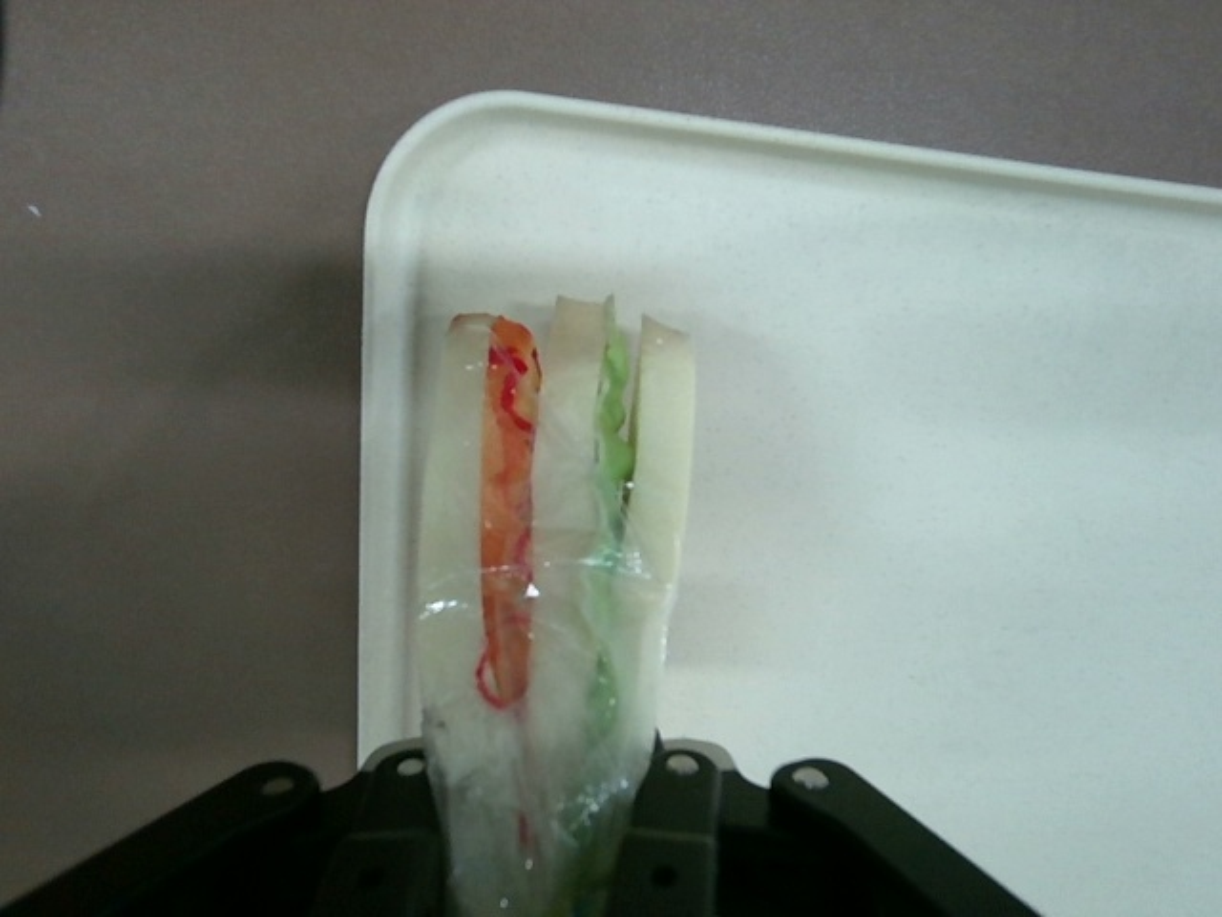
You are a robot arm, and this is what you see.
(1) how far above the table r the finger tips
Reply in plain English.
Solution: To bring its tips level with the table, the hand must descend 0.057 metres.
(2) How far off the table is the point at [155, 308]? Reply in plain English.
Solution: The point at [155, 308] is 0.000 metres above the table.
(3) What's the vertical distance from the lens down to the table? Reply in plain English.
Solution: The camera is 0.197 metres above the table.
